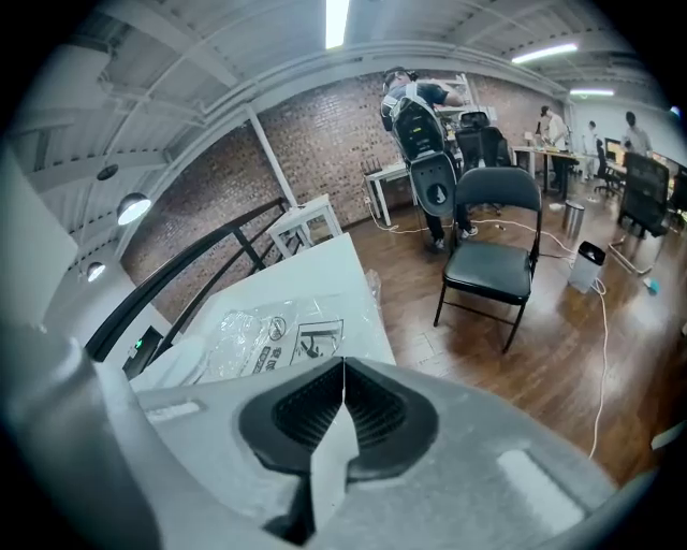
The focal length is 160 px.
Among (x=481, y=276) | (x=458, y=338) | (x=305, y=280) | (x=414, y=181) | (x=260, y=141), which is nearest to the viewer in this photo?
(x=305, y=280)

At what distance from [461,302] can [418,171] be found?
3.073 feet

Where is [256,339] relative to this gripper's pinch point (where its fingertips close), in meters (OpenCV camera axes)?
(-0.148, 0.058, 0.142)

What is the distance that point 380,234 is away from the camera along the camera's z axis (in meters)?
2.098

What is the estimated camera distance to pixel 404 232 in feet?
6.322

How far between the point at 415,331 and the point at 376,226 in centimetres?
182.5

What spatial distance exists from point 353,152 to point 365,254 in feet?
5.357

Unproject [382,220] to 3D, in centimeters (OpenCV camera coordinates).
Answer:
(58.5, -87.2, 244.0)

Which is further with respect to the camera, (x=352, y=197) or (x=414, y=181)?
(x=352, y=197)

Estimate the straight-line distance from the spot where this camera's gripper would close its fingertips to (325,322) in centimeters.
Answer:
12.1

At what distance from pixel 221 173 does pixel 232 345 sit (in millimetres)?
2997

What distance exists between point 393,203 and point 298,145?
5.738ft

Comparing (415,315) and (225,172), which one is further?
(225,172)

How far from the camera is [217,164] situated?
185.2 cm

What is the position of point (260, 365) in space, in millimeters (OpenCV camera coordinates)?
(-124, 131, 203)

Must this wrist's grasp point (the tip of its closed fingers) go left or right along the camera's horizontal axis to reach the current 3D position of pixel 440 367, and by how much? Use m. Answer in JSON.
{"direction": "right", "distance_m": 0.499}

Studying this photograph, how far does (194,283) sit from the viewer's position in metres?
2.824

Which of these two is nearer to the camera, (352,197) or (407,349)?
(407,349)

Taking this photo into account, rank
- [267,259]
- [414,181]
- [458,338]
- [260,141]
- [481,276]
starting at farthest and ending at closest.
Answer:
[267,259], [260,141], [414,181], [458,338], [481,276]

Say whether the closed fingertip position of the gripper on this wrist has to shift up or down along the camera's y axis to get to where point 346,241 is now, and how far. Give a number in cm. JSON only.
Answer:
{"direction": "up", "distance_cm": 14.6}

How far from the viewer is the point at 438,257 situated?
4.464ft

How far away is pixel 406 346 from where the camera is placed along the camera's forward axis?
87.7cm

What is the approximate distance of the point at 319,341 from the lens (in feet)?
0.665

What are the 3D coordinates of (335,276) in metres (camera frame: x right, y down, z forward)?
(-0.019, 0.001, 0.309)

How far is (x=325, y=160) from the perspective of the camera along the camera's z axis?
83.54 inches

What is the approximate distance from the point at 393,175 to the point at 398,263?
1266 millimetres

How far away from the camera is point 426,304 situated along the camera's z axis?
1.043 metres
